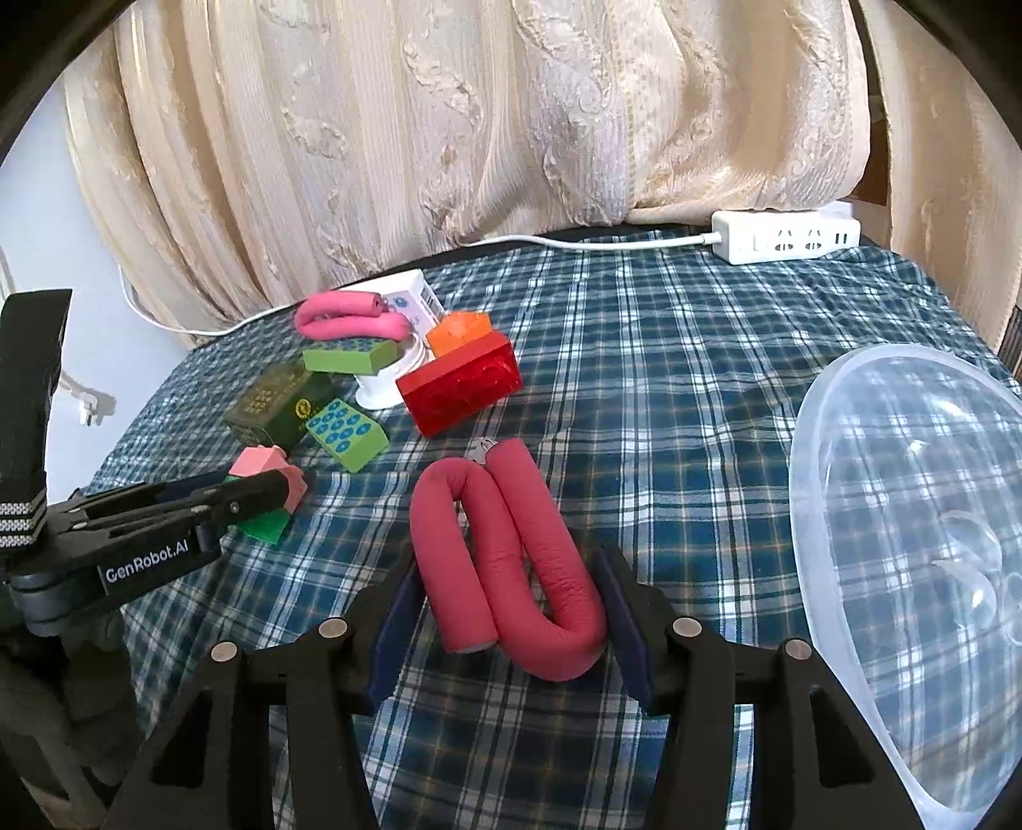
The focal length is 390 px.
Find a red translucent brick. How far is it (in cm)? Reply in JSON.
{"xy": [473, 376], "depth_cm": 20.4}
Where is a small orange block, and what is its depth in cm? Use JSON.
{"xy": [463, 327], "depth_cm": 24.9}
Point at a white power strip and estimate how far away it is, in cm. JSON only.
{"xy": [750, 237], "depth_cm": 26.0}
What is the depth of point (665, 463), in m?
0.162
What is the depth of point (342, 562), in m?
0.166
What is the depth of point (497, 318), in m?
0.292
